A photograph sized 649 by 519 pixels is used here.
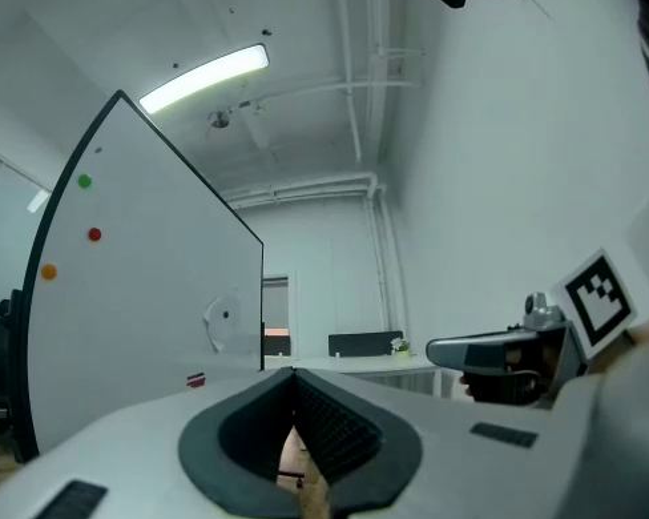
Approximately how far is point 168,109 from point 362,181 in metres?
2.646

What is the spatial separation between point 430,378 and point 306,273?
6.157ft

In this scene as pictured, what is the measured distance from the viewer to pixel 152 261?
0.449 meters

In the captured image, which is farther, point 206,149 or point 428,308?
point 206,149

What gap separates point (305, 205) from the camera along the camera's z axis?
2.816 meters

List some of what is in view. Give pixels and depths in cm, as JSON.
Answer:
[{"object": "paper", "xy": [220, 317], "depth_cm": 77.3}]

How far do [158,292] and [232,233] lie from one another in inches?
21.84

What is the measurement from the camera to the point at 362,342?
208.4 centimetres

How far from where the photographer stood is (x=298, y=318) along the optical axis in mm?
2327

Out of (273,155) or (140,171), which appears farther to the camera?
(273,155)

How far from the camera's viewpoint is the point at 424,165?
2032 millimetres

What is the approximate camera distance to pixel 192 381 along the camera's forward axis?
53.3cm

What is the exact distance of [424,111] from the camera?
5.846ft

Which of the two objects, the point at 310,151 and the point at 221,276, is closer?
the point at 221,276

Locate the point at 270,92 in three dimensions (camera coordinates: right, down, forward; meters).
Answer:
(-0.429, -1.528, 1.492)

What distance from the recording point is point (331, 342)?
2.125m

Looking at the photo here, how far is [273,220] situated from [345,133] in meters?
1.607

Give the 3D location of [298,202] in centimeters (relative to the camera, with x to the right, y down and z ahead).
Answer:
(-36.1, -82.2, 283.7)
